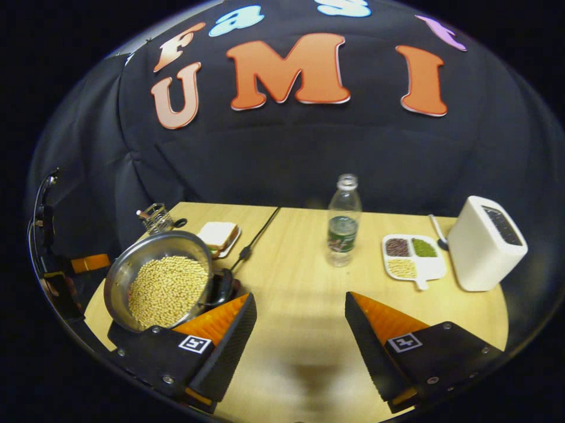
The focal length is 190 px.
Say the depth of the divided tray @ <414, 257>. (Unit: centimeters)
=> 33.9
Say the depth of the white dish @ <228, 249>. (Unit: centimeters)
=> 45.7
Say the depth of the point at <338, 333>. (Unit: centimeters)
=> 25.4
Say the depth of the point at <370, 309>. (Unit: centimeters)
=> 9.7
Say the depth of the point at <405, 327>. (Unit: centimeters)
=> 6.8
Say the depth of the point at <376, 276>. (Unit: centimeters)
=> 33.6
